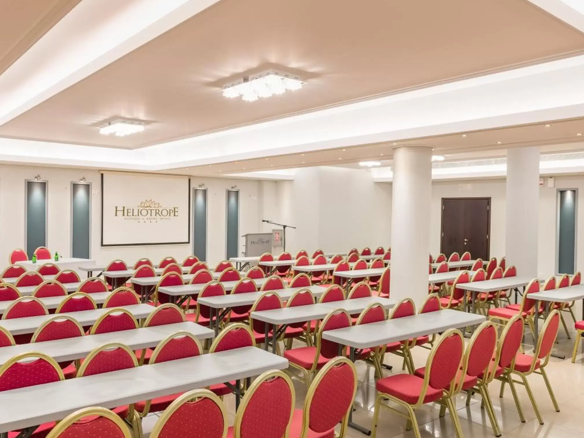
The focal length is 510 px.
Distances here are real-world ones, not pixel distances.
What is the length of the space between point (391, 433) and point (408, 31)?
11.8ft

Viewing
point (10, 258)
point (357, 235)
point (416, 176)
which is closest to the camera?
point (416, 176)

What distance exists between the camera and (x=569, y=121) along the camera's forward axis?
624 centimetres

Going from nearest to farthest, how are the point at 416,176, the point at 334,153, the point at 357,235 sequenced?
the point at 416,176
the point at 334,153
the point at 357,235

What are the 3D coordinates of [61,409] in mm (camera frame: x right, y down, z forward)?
(-1291, 1074, 2899)

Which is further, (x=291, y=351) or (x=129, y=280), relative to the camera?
(x=129, y=280)

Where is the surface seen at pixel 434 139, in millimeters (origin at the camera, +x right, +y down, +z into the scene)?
(2256, -1248, 8020)

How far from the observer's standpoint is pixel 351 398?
3.42 m

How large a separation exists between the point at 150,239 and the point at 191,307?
27.6ft

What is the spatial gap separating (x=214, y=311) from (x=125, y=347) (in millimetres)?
3563

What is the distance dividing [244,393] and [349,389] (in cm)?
85

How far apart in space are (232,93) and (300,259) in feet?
22.4

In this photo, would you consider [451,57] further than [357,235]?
No

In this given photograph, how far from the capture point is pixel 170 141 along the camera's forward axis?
11.7 m

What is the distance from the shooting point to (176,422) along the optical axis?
2.59 meters

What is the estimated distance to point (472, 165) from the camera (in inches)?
626

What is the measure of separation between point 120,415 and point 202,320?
11.7ft

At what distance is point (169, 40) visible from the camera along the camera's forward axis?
4.66 meters

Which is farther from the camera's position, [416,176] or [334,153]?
[334,153]

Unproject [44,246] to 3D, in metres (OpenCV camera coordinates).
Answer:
(-6.87, 0.78, 14.68)

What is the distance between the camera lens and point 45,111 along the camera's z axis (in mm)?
8180

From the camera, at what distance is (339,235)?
1666 cm

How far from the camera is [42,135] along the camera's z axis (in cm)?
1095
